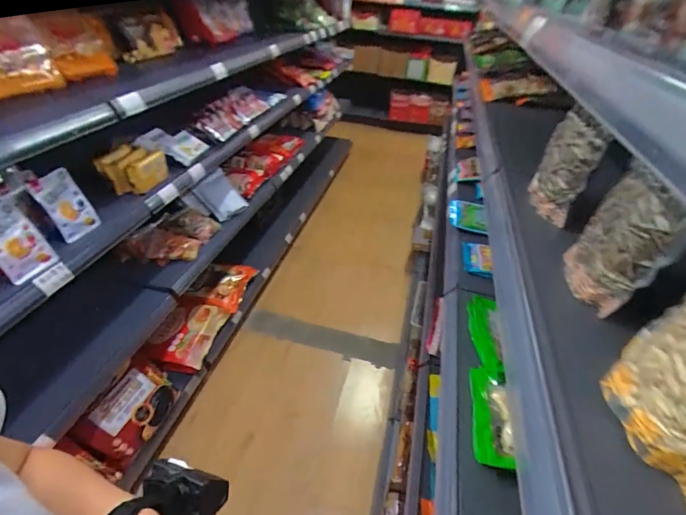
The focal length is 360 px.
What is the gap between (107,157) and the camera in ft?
3.42

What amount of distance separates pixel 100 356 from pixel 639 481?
49.33 inches

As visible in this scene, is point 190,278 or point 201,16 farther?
point 201,16

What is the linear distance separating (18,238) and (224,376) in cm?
102.8

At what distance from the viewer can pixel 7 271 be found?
733mm

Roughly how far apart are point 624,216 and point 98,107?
1063 millimetres

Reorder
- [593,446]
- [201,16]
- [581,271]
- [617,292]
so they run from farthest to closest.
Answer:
[201,16] > [581,271] > [617,292] > [593,446]

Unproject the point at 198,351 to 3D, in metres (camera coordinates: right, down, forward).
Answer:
(-0.575, 0.372, 1.411)

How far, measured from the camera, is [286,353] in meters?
1.68

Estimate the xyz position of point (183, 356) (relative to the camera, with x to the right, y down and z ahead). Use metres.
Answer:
(-0.621, 0.385, 1.389)

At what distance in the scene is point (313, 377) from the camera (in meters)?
1.60

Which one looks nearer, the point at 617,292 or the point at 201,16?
the point at 617,292

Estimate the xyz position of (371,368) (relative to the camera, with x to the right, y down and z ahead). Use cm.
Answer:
(13.5, 51.6, 165.6)

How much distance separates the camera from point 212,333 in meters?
1.51

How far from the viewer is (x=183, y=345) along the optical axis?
1.41 m

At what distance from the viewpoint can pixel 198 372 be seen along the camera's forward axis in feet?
4.67

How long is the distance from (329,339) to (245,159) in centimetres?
104.3

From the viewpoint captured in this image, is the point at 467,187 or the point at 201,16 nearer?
the point at 467,187

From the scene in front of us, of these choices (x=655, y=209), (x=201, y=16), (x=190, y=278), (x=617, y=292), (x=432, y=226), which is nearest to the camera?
(x=655, y=209)

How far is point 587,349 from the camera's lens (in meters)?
0.38

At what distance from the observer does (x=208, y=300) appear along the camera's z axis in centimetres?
164.1

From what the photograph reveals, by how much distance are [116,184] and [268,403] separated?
1.02m

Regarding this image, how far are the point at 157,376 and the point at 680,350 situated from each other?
1.39 meters
